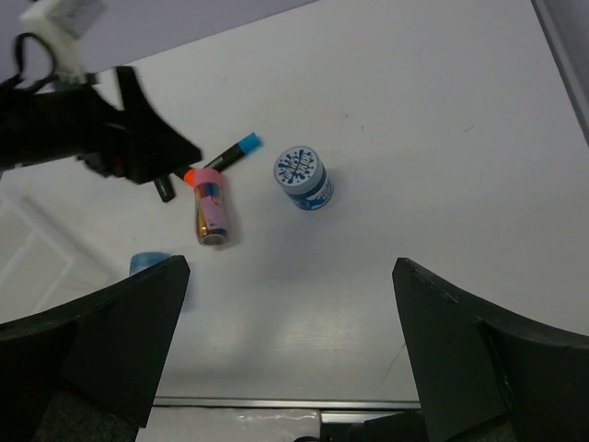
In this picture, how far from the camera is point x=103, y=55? 81.9 cm.
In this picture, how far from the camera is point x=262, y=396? 43.8 cm.
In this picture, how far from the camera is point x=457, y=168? 47.2 cm.
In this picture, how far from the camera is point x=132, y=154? 31.6 cm.
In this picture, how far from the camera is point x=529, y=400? 6.0 cm.
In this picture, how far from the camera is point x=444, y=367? 9.5 cm.
